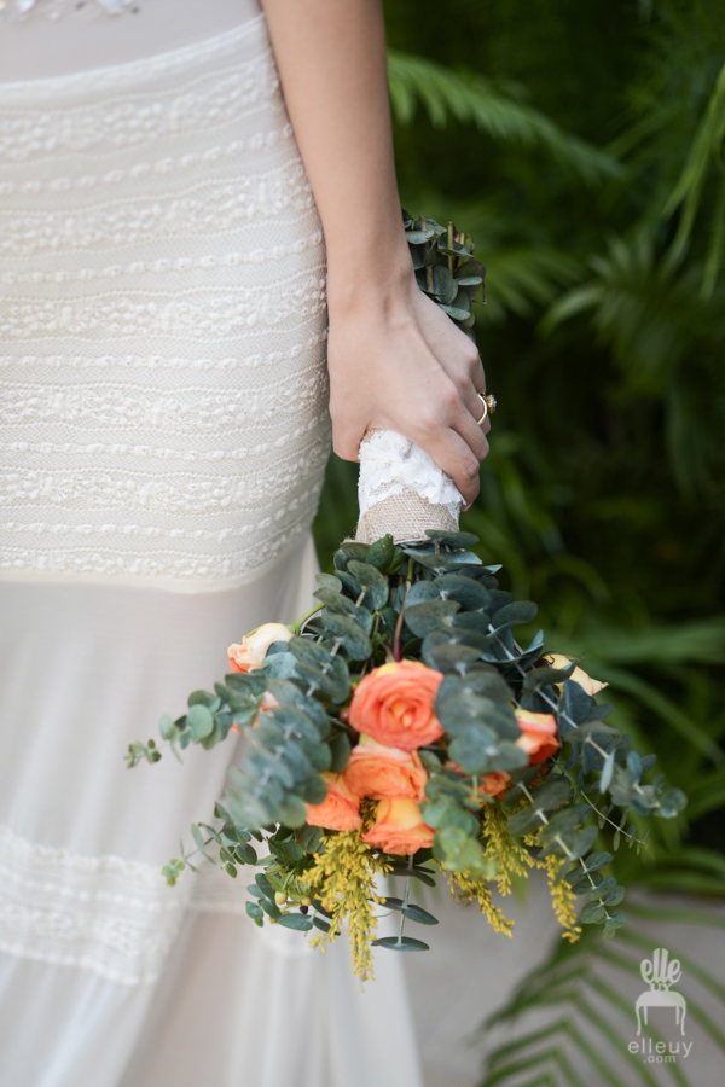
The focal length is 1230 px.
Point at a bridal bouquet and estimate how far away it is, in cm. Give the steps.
Pixel: (412, 725)
Edge pixels: (406, 224), (418, 948)
Size in pixels = √((418 - 406)² + (948 - 224)²) = 724 px
Real size ≈ 38.9 cm
Depth = focal length × real size / size in pixels = 1230 × 38.9 / 724 = 66.1 cm
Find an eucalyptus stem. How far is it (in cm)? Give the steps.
Pixel: (566, 849)
Edge pixels: (520, 783), (610, 917)
Size in pixels = √((610 - 520)² + (917 - 783)²) = 161 px
Real size ≈ 8.4 cm
Depth = focal length × real size / size in pixels = 1230 × 8.4 / 161 = 64.2 cm
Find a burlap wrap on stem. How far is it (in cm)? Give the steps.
Pixel: (407, 498)
Edge pixels: (395, 542), (417, 448)
Size in pixels = √((417 - 395)² + (542 - 448)²) = 97 px
Real size ≈ 5.9 cm
Depth = focal length × real size / size in pixels = 1230 × 5.9 / 97 = 74.8 cm
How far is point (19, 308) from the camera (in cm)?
76.8
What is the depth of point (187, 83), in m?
0.743
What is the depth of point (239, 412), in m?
0.802
